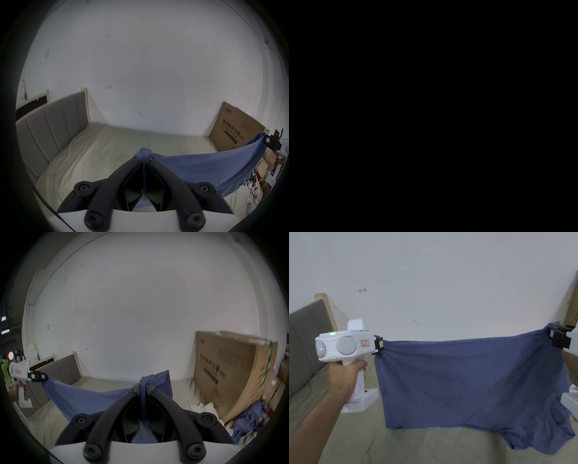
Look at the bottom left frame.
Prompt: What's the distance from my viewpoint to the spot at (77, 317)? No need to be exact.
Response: Approximately 87 centimetres.

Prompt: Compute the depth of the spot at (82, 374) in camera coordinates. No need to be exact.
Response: Approximately 104 centimetres.

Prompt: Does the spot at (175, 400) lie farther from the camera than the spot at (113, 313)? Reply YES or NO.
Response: NO.

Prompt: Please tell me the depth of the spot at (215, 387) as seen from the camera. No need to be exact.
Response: Approximately 39 centimetres.

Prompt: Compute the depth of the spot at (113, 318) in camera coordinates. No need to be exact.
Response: Approximately 80 centimetres.

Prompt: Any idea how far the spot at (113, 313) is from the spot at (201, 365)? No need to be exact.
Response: Approximately 96 centimetres.

